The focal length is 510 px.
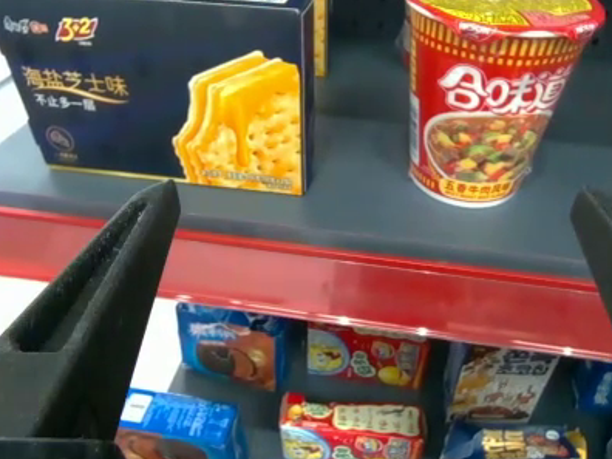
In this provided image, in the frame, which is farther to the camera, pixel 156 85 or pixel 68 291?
pixel 156 85

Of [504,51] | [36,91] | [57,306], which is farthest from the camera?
[36,91]

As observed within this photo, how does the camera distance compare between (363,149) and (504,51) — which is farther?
(363,149)

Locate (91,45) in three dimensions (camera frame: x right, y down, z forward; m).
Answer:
(-0.133, -0.115, 0.321)

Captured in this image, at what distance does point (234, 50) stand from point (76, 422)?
0.26 meters

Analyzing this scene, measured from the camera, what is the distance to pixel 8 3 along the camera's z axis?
0.32m

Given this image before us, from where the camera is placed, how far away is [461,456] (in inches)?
19.87

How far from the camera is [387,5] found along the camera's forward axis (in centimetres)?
55.0

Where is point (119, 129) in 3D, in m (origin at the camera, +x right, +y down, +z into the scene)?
(-0.127, -0.069, 0.353)

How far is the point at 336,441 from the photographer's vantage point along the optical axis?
62.1cm

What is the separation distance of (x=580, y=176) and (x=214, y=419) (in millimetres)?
476

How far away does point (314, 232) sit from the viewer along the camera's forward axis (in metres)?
0.31

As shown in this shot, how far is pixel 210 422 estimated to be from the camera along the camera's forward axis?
598 mm

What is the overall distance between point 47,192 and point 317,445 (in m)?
0.45

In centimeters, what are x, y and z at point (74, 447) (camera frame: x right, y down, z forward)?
(-3.0, 2.8, 6.7)

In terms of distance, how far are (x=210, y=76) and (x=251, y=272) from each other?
0.12 m

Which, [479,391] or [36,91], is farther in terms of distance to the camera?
[479,391]

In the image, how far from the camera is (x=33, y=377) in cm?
7.4

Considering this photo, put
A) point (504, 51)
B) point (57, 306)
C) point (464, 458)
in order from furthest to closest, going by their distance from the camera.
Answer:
1. point (464, 458)
2. point (504, 51)
3. point (57, 306)

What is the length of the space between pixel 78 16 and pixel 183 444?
47.1 centimetres

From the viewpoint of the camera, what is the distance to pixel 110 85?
0.34m

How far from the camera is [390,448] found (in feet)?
2.01

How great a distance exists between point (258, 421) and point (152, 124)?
1.567 feet
